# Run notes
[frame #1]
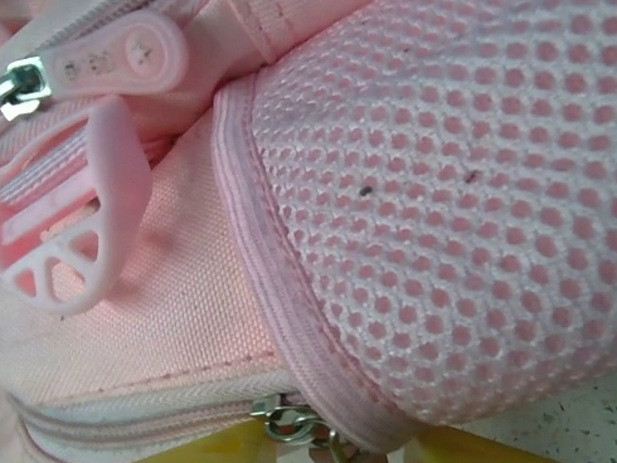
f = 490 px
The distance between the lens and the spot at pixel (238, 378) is 9.3 centimetres.
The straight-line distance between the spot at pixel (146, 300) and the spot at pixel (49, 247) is 2.0 centimetres.
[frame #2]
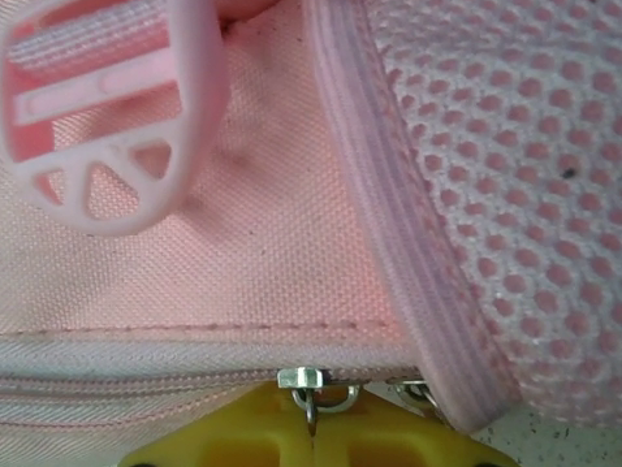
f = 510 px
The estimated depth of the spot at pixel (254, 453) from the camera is 7.3 centimetres.
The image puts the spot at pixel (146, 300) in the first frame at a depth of 10.2 centimetres.
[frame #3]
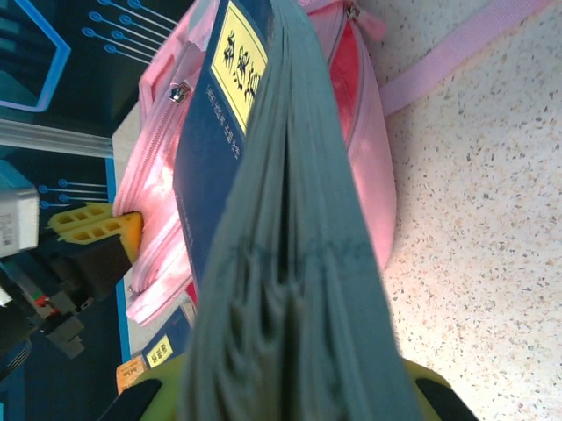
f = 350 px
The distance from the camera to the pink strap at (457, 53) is 26.5 centimetres.
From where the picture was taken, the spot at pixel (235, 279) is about 7.1 centimetres away.
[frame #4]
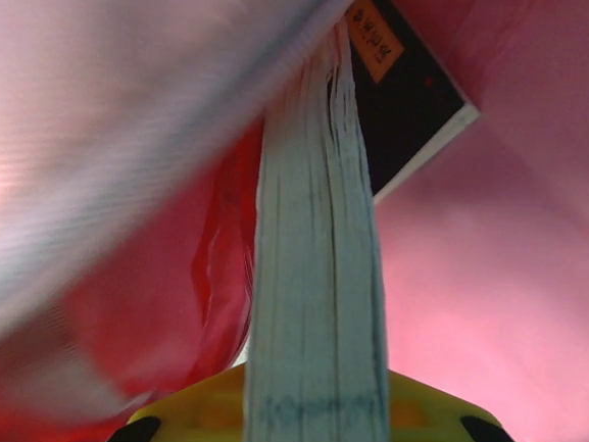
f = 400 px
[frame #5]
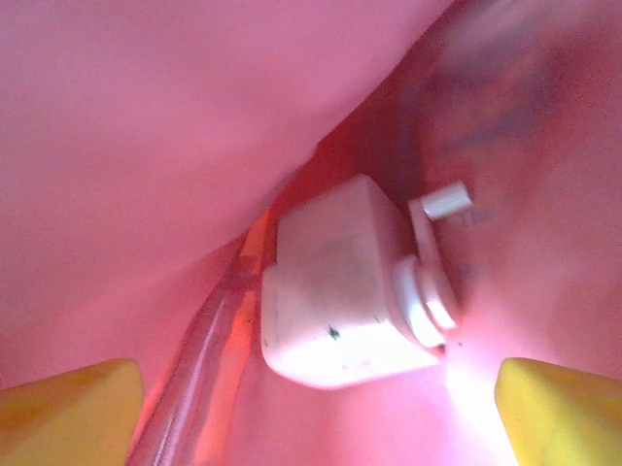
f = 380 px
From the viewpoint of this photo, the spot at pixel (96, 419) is 7.7 centimetres away.
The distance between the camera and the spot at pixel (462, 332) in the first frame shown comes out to 6.9 centimetres.
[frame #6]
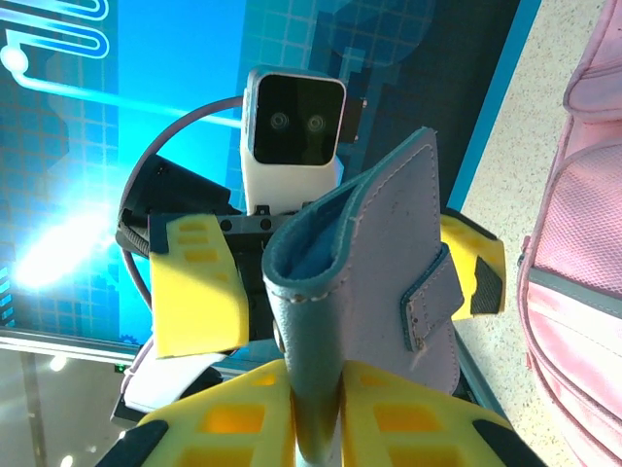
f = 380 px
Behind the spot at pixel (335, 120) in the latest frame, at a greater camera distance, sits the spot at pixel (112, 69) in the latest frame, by 41.5 centimetres.
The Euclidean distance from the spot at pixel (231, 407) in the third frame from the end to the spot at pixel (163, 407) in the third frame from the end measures 1.1 centimetres.
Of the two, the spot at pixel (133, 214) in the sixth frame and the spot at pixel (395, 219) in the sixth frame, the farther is the spot at pixel (133, 214) in the sixth frame.
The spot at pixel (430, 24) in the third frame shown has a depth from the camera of 28.0 centimetres.
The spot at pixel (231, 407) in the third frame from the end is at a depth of 7.0 centimetres.
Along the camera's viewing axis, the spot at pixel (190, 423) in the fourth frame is 6.3 centimetres out.
